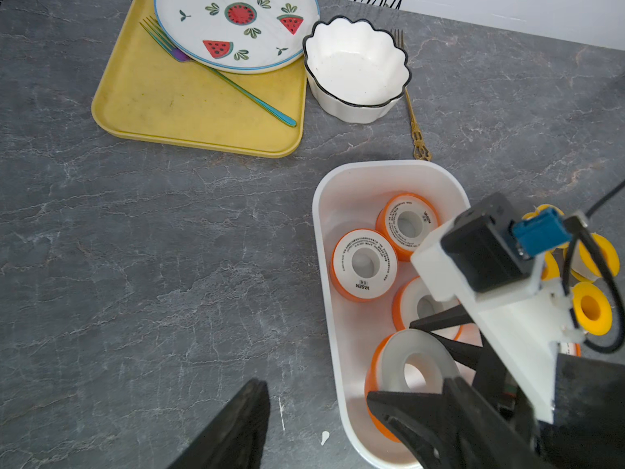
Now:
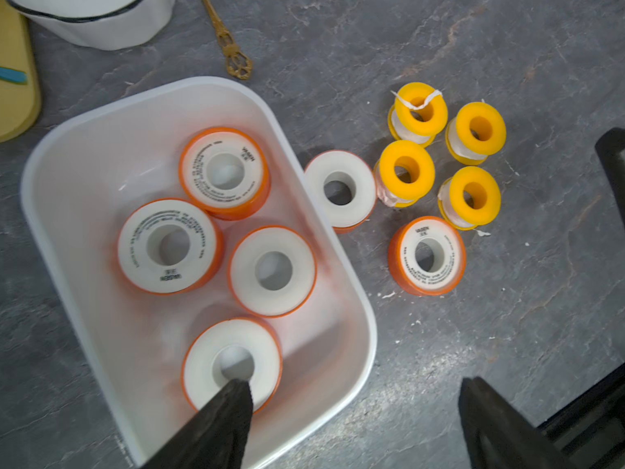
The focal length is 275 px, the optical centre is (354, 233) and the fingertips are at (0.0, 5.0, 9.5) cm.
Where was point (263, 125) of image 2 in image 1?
[449, 202]
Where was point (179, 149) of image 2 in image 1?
[385, 199]
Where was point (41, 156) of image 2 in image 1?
[327, 181]
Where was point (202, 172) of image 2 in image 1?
[395, 219]
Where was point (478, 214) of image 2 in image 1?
[591, 324]
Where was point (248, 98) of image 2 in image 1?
[452, 183]
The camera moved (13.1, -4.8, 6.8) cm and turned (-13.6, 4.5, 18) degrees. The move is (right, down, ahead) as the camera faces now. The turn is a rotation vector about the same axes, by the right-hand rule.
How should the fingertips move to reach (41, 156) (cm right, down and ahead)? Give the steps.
In image 1: (327, 181)
Lens distortion: small
Without the rotation = (327, 181) rotated by (13.6, -4.5, -18) degrees = (275, 125)
Parallax in x = 275 − 41 = 234 px
Pixels from centre = 275 − 354 = -79 px
Depth = (focal length × move right − pixels from centre × move ahead) / parallax = (275 × 13.1 − (-79) × 6.8) / 234 = (3602.5 − (-537.2)) / 234 = 4139.7 / 234 = 17.7 cm
Right of the camera ≈ -20.2 cm
Down from the camera ≈ -4.7 cm
Offset = (right, down, depth) − fingertips = (-20.2, -4.7, 17.7) − (0.0, 5.0, 9.5) = (-20.2, -9.7, 8.2) cm
Is that point where the fingertips would close? no
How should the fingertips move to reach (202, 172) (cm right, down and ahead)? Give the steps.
In image 1: (395, 219)
Lens distortion: small
Without the rotation = (395, 219) rotated by (13.6, -4.5, -18) degrees = (358, 144)
Parallax in x = 358 − 202 = 156 px
Pixels from centre = 358 − 354 = 4 px
Depth = (focal length × move right − pixels from centre × move ahead) / parallax = (275 × 13.1 − 4 × 6.8) / 156 = (3602.5 − 27.2) / 156 = 3575.3 / 156 = 22.9 cm
Right of the camera ≈ -12.6 cm
Down from the camera ≈ -4.8 cm
Offset = (right, down, depth) − fingertips = (-12.6, -4.8, 22.9) − (0.0, 5.0, 9.5) = (-12.6, -9.8, 13.4) cm
Is that point where the fingertips would close? no
